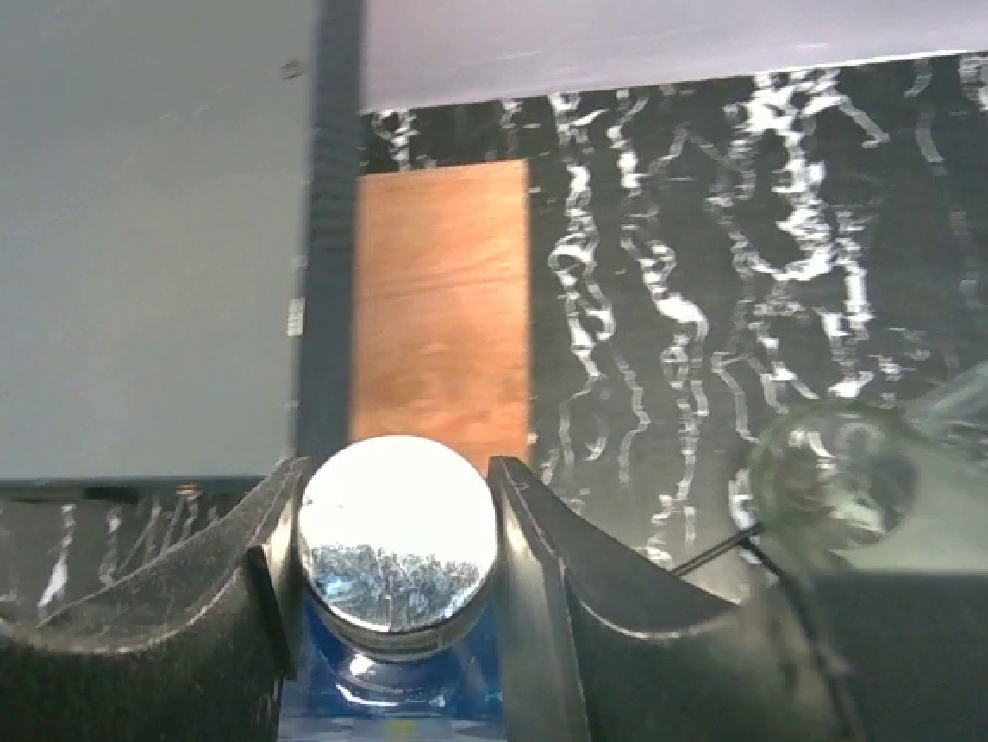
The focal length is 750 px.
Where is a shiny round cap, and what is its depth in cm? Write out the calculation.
Pixel: (397, 515)
Opposite edges: (385, 438), (412, 657)
Apparent span = √((412 - 385)² + (657 - 438)²) = 221 px
Real span ≈ 3.5 cm
Distance from the camera = focal length × real span / apparent span = 750 × 3.5 / 221 = 11.9 cm
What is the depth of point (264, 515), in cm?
10.7
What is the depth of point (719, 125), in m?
0.498
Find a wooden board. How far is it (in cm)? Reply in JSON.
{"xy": [443, 389], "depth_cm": 46.3}
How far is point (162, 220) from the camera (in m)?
0.177
